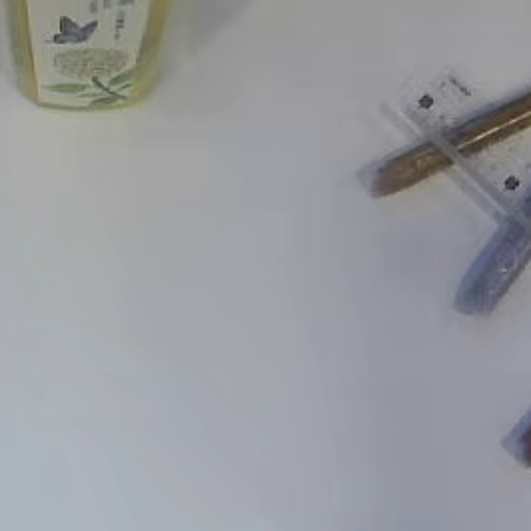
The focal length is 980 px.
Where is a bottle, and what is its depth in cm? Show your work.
Location: (86, 0)
Endpoints: (10, 22), (164, 22)
Size in pixels = 164 - 10 = 154 px
Physical size ≈ 5.5 cm
Distance = focal length · physical size / size in pixels = 980 · 5.5 / 154 = 35.0 cm
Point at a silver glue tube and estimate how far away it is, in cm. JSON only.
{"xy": [512, 250], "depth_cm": 42.3}
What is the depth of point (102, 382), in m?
0.407
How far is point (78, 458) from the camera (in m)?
0.402
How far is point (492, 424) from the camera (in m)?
0.419
